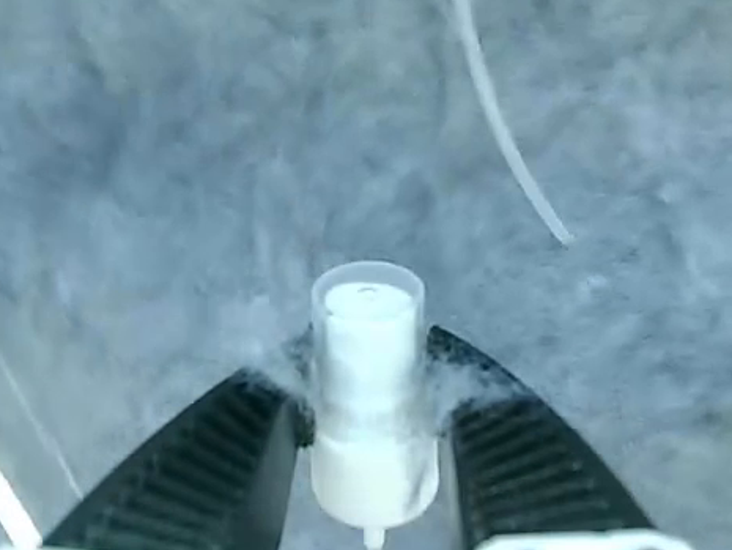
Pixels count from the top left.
**Question:** Judging by depth only, is point <488, 104> nearer to the viewer than point <317, 372>?
**Answer:** No.

**Question:** How far back from the lens is point <661, 114>?
**Answer:** Approx. 6.4 in.

**Question:** Guess how far point <84, 391> is from the lens.
**Answer:** Approx. 6.8 in.

